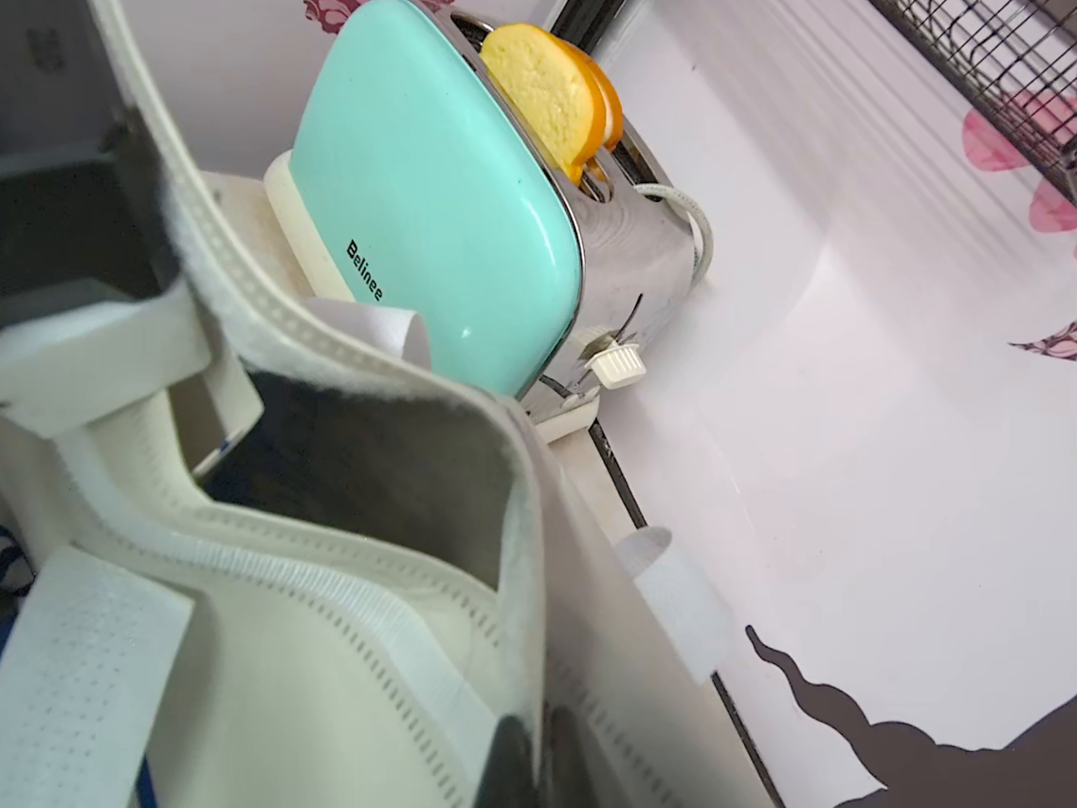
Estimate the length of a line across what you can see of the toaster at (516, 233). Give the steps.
Actual size ≈ 27.3 cm
Edge pixels: (310, 96), (660, 329)
Apparent size = √((660 - 310)² + (329 - 96)²) = 420 px
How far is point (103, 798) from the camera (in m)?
0.113
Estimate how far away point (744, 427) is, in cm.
49.1
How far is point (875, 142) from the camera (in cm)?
41.6
